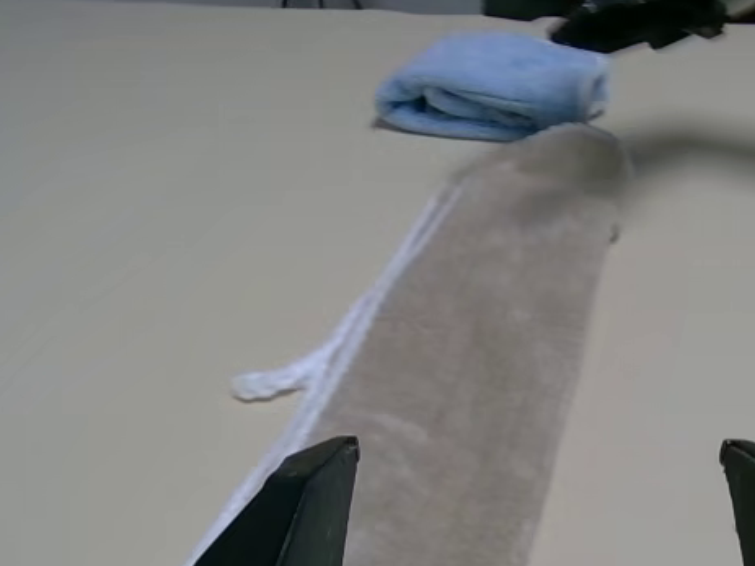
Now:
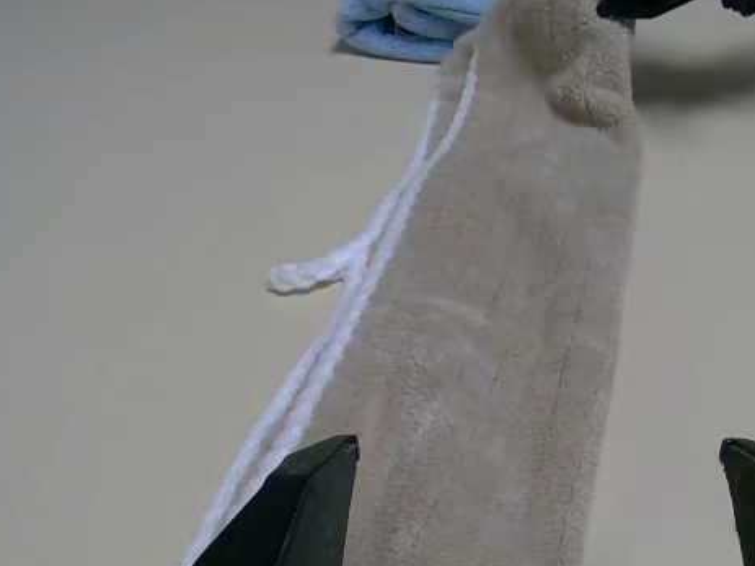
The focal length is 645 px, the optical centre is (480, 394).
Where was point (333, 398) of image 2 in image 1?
hidden
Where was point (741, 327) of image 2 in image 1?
[689, 439]
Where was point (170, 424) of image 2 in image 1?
[125, 537]
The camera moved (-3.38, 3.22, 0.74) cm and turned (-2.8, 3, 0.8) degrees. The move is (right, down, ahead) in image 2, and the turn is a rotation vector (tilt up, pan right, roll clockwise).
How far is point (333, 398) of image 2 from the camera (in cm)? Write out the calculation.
In image 1: hidden, so can't triangulate
Depth by eye ≈ 20.3 cm
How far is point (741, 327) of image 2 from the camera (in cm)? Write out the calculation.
In image 1: (689, 439)
Lens distortion: small
Corrected for the turn = (689, 439) rotated by (2.8, -3, -0.8) degrees = (652, 404)
Parallax in x = 652 - 741 = -89 px
Pixels from centre = 652 - 480 = 172 px
Depth = (focal length × move right - pixels from centre × move ahead) / parallax = (645 × (-3.38) - 172 × 0.74) / (-89) = (-2180.1 - 127.28) / (-89) = -2307.38 / (-89) = 25.9 cm
